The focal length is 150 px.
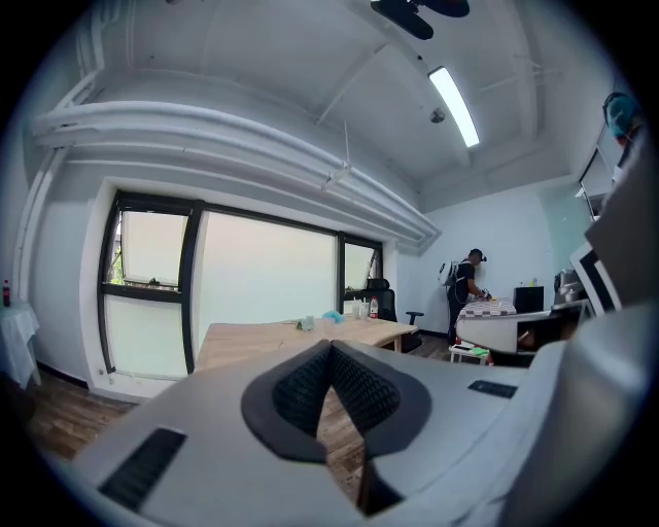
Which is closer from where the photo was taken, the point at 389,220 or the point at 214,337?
the point at 214,337

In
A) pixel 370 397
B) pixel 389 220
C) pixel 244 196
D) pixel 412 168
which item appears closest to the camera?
pixel 370 397

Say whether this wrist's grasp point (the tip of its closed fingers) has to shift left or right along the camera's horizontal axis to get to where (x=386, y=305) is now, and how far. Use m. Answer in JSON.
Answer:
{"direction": "right", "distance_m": 0.771}

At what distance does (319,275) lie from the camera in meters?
1.917

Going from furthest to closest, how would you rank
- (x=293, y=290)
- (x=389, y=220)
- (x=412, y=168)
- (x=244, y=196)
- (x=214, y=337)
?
(x=412, y=168)
(x=389, y=220)
(x=293, y=290)
(x=244, y=196)
(x=214, y=337)

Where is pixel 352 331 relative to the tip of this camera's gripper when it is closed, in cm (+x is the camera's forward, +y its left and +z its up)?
(90.7, -17.2, -43.7)

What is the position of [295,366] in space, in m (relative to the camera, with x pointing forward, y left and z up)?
(0.072, 0.017, -0.056)

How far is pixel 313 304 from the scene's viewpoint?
182.1 centimetres

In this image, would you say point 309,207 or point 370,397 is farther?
point 309,207

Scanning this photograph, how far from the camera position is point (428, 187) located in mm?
2864

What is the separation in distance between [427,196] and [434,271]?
1.636 m

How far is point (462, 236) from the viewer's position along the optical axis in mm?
2266

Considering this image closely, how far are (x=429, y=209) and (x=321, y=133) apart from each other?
8.533 feet

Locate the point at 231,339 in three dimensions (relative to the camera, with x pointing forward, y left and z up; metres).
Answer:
(0.733, 0.532, -0.433)

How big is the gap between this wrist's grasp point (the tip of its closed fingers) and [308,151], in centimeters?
120.2

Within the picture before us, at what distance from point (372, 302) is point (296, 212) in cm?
111.6

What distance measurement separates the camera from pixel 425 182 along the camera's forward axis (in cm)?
292.5

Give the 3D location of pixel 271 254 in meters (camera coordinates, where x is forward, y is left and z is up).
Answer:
(1.595, 0.589, 0.073)

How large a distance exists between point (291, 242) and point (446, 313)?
2.889 metres

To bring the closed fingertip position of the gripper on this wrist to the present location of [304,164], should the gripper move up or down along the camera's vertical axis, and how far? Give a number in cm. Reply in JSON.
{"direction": "up", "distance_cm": 83.3}

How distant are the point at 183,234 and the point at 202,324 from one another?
2.740ft

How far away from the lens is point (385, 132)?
1.816m

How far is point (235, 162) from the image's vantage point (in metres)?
1.016

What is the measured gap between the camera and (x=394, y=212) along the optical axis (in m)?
1.877

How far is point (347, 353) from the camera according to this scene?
8.6cm

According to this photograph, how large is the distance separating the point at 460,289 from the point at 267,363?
268.2 cm

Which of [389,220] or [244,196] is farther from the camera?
[389,220]
